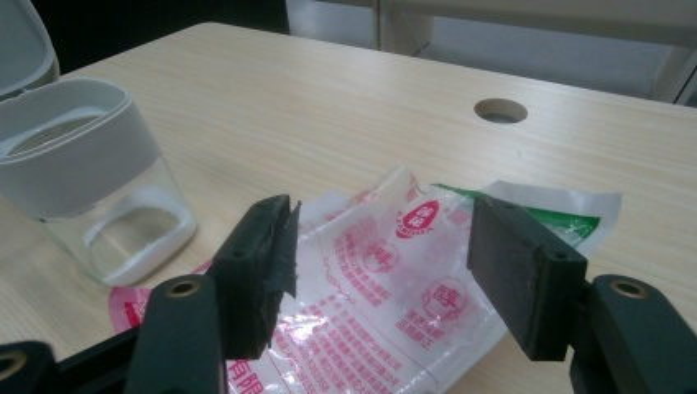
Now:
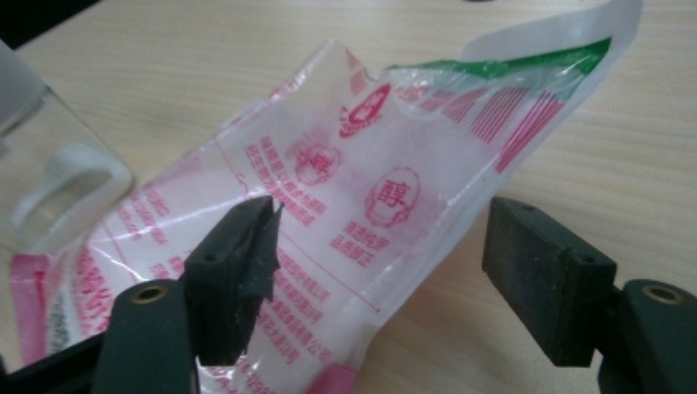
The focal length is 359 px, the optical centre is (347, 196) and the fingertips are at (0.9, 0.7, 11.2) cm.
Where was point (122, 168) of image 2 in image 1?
[190, 216]
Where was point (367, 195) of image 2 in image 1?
[423, 291]
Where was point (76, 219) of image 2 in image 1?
[147, 257]
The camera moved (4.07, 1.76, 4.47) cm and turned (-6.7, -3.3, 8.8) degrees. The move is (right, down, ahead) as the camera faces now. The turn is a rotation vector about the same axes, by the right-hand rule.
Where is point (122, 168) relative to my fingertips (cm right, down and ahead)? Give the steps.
Match in image 1: (190, 216)
Lens distortion: small
Without the rotation = (190, 216) rotated by (6.7, 3.3, -8.8) degrees = (216, 196)
Parallax in x = 216 - 122 = 94 px
Pixels from centre = 216 - 347 = -131 px
Depth = (focal length × move right - pixels from centre × move ahead) / parallax = (359 × 4.07 - (-131) × 4.47) / 94 = (1461.13 - (-585.57)) / 94 = 2046.7 / 94 = 21.8 cm
Right of the camera ≈ -13.8 cm
Down from the camera ≈ -1.8 cm
Offset = (right, down, depth) - fingertips = (-13.8, -1.8, 21.8) - (0.9, 0.7, 11.2) = (-14.7, -2.5, 10.6) cm
Would closing now pinch that exact spot? no
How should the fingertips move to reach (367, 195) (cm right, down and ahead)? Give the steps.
Match in image 1: (423, 291)
Lens distortion: small
Without the rotation = (423, 291) rotated by (6.7, 3.3, -8.8) degrees = (453, 234)
Parallax in x = 453 - 367 = 86 px
Pixels from centre = 453 - 347 = 106 px
Depth = (focal length × move right - pixels from centre × move ahead) / parallax = (359 × 4.07 - 106 × 4.47) / 86 = (1461.13 - 473.82) / 86 = 987.31 / 86 = 11.5 cm
Right of the camera = (x - centre x) × depth / focal length = (367 - 347) × 11.5 / 359 = 0.6 cm
Down from the camera = (y - centre y) × depth / focal length = (195 - 196) × 11.5 / 359 = 0.0 cm
Offset = (right, down, depth) - fingertips = (0.6, 0.0, 11.5) - (0.9, 0.7, 11.2) = (-0.3, -0.7, 0.3) cm
Would closing now pinch that exact spot? yes
